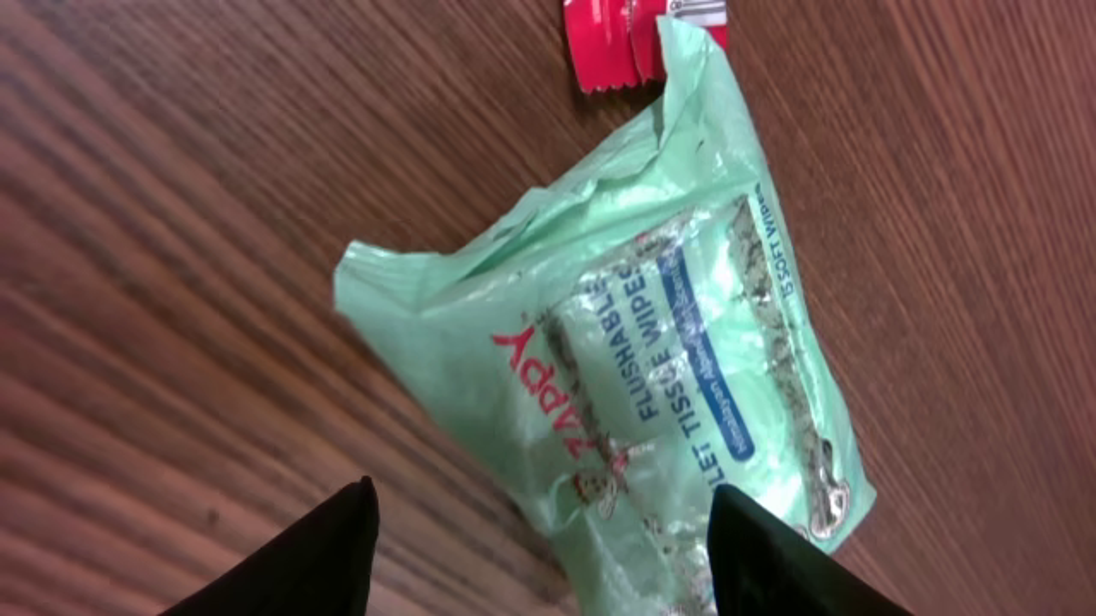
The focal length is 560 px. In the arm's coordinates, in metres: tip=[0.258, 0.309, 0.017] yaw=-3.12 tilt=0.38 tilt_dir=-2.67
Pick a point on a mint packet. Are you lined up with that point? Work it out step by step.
Mint packet: pixel (600, 344)
Spot straight below the gripper: (534, 498)
Offset right in the image ≈ 0.010 m
Offset up in the image ≈ 0.029 m
Image right, in the arm's axes = (cos(yaw), sin(yaw)) = (cos(-3.12), sin(-3.12)) = (-1.000, -0.022)
Image up, in the arm's axes = (-sin(yaw), cos(yaw)) = (0.022, -1.000)
Move = offset right × image right + offset up × image up = 0.010 × (-1.000, -0.022) + 0.029 × (0.022, -1.000) = (-0.009, -0.029) m
New position = tip + move = (0.258, 0.309) + (-0.009, -0.029) = (0.249, 0.280) m
Distance to move = √((-0.009)² + (-0.029)²) = 0.030 m
Lined up (within 0.02 m)? 0.030 ≥ 0.02, so no
